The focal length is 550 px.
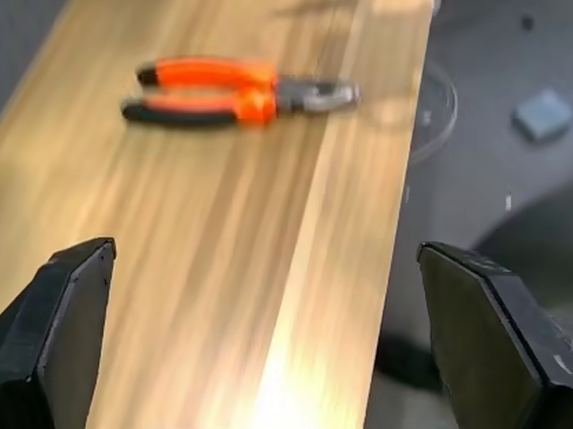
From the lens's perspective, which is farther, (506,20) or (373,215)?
(506,20)

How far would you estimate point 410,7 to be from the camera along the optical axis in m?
0.409

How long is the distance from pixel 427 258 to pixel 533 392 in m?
0.045

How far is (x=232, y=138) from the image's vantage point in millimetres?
357

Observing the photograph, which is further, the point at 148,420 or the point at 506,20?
the point at 506,20

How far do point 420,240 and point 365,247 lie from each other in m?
0.670

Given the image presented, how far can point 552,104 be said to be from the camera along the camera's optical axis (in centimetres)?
107.7

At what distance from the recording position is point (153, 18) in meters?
0.423

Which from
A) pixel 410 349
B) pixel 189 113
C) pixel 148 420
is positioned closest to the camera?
pixel 148 420

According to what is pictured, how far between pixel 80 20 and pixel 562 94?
0.964 metres

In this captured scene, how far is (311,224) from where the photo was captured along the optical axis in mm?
321

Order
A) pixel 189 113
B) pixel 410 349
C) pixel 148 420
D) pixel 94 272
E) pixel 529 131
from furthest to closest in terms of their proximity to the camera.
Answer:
1. pixel 529 131
2. pixel 410 349
3. pixel 189 113
4. pixel 148 420
5. pixel 94 272

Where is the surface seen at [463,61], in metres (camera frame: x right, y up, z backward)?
(0.353, 0.310, -1.156)

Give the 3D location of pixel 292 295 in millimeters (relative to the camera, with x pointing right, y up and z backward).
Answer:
(2, -45, -300)

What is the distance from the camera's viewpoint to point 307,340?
286 millimetres

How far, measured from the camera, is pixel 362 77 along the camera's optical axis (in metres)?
0.376

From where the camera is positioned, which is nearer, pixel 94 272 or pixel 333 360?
pixel 94 272

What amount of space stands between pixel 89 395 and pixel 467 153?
1018 millimetres

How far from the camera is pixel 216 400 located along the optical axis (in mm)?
273

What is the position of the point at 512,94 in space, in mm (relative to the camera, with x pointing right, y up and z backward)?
(431, 231, -1105)

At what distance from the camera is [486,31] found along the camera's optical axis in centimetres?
119.7

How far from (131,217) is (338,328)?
0.143 m

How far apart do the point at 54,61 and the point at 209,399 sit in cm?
28.7
